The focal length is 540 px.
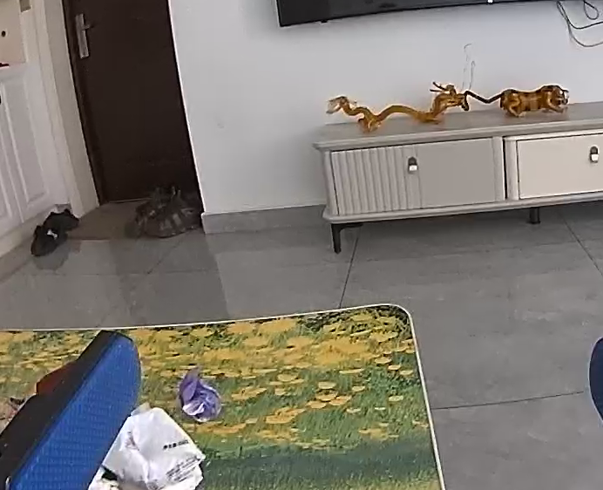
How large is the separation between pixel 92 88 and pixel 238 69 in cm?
128.6

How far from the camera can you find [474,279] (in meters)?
1.576

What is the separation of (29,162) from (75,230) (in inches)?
18.28

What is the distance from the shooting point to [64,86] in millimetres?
2787

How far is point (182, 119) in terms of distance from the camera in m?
2.789

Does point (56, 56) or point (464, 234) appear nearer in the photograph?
point (464, 234)

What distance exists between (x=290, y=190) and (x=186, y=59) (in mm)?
690

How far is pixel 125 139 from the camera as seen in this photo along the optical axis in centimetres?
292.3

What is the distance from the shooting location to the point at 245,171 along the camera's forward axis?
7.214 feet

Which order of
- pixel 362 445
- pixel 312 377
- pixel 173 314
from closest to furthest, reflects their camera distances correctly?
pixel 362 445
pixel 312 377
pixel 173 314

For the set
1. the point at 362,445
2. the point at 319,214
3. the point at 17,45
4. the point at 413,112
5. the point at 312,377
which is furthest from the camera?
the point at 17,45

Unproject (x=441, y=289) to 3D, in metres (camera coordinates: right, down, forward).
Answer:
(0.413, 0.136, 1.561)

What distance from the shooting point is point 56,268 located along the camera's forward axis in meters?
2.209

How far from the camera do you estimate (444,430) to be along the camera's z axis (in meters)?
1.006

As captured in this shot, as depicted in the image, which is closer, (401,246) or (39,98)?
(401,246)

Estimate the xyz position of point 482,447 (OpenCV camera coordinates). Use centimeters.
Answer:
(33.3, 39.6, 93.7)

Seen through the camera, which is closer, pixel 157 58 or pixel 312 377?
pixel 312 377

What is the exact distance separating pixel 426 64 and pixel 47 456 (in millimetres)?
1984

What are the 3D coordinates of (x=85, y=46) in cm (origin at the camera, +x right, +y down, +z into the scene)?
(-127.6, -109.7, 277.5)

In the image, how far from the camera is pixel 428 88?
6.237 ft

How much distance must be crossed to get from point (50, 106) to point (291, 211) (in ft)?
5.223

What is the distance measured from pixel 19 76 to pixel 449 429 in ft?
8.920

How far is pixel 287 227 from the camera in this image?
224.3cm
